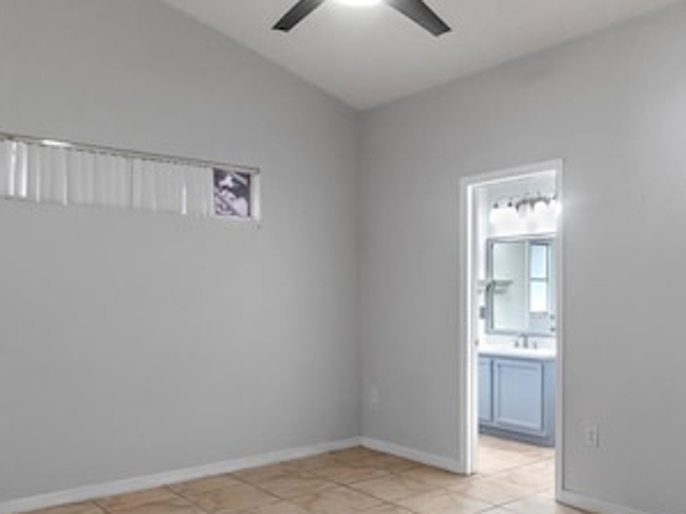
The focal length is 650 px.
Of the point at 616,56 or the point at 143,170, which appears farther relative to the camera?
the point at 143,170

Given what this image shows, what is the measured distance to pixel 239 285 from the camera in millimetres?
4892

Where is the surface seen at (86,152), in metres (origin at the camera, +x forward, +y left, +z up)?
(4.29, 1.63, 0.65)

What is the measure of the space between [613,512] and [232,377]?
273 centimetres

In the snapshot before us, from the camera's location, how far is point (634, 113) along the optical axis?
3.64 metres

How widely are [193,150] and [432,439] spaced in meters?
2.77

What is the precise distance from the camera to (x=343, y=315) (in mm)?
5456

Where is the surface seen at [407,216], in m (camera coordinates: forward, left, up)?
(5.13, -0.52, 0.30)

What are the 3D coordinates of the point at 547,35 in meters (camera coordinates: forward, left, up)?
(3.99, -1.25, 1.34)

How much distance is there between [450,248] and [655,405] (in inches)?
71.1

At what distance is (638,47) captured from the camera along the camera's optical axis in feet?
11.9

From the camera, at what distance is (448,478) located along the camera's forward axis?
4.48 meters

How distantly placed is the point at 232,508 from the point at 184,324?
1.34 meters

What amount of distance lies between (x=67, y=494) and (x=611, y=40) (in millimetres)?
4293

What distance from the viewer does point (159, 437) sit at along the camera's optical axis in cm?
445

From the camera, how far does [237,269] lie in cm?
489

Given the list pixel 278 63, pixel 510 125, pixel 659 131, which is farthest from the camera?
pixel 278 63

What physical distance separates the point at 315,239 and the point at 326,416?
1.46m

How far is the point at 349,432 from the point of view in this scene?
5.45m

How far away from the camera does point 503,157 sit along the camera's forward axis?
173 inches

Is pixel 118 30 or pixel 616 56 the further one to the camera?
pixel 118 30

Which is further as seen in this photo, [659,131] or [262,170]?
[262,170]

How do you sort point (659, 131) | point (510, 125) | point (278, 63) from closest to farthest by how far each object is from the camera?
point (659, 131)
point (510, 125)
point (278, 63)
